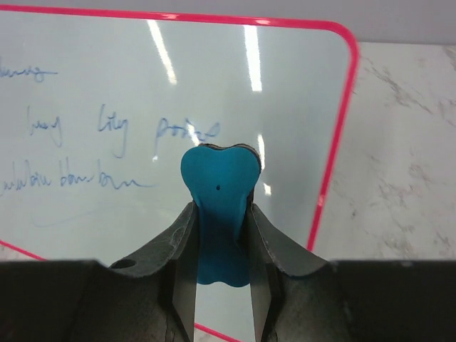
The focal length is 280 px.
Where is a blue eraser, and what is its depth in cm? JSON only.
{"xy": [221, 177], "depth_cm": 13.4}
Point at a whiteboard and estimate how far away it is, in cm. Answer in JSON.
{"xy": [108, 97], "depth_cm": 26.7}
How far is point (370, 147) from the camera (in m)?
0.374
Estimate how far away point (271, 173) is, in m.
0.233
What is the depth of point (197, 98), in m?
0.239
